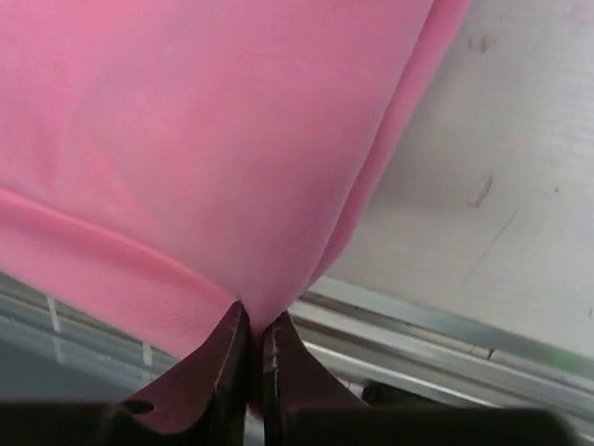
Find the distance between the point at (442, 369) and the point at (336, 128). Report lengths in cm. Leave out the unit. 13.0
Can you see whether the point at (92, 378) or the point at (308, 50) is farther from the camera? point at (92, 378)
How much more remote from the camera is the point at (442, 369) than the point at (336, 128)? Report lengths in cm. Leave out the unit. 6.4
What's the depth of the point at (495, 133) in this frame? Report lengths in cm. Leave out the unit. 17.6
